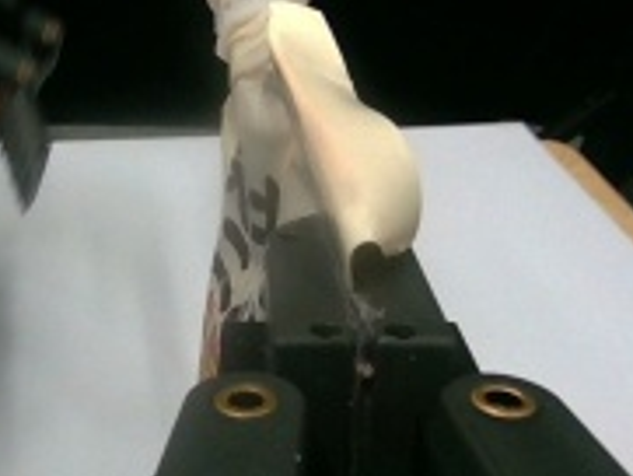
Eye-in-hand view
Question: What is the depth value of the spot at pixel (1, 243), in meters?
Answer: The depth is 0.492 m.

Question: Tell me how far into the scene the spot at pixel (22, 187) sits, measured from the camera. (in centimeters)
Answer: Maybe 26.7 cm.

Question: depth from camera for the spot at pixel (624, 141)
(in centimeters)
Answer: Maybe 163.6 cm.

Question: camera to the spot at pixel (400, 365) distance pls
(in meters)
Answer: The spot at pixel (400, 365) sits about 0.082 m away.

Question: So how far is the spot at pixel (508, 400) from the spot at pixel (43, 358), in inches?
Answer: Around 15.5 in.

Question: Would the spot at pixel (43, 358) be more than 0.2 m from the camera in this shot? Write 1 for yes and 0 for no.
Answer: 1

